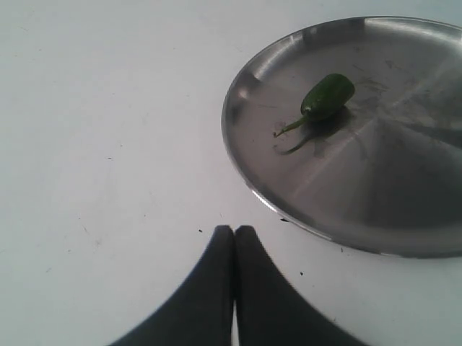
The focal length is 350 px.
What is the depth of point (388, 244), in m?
0.220
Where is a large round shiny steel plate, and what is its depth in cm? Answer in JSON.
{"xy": [371, 180], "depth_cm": 25.4}
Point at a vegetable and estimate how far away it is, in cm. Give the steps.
Position in the image: (325, 100)
Edges: (303, 99), (323, 119)
Size in the image = sqrt((323 - 303)**2 + (119 - 99)**2) = 28 px
Physical size ~ 2.3 cm
Distance = focal length * physical size / size in the image = 350 * 2.3 / 28 = 28.7 cm
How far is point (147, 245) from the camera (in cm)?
24.4
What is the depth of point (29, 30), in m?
0.500
